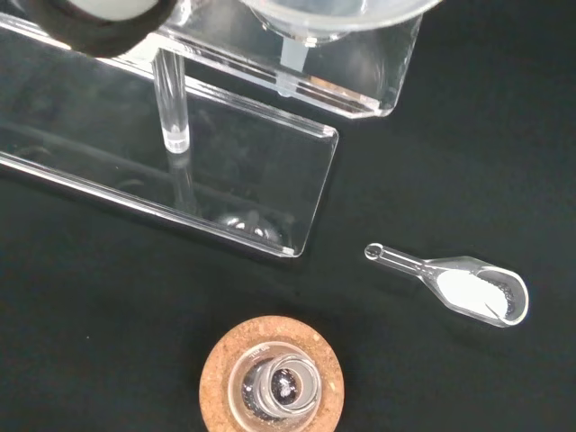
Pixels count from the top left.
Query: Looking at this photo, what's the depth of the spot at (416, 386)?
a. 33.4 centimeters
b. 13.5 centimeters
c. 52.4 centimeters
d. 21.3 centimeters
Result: a
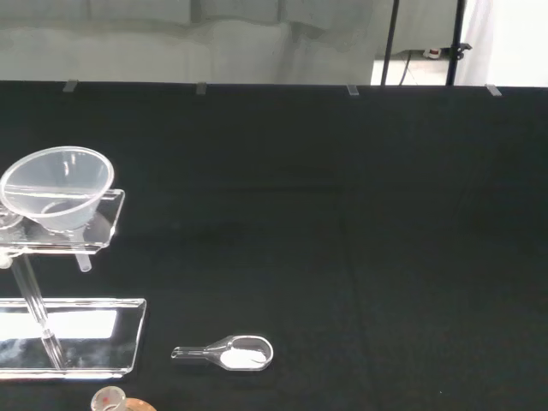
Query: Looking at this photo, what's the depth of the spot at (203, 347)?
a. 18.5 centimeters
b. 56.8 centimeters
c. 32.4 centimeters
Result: b
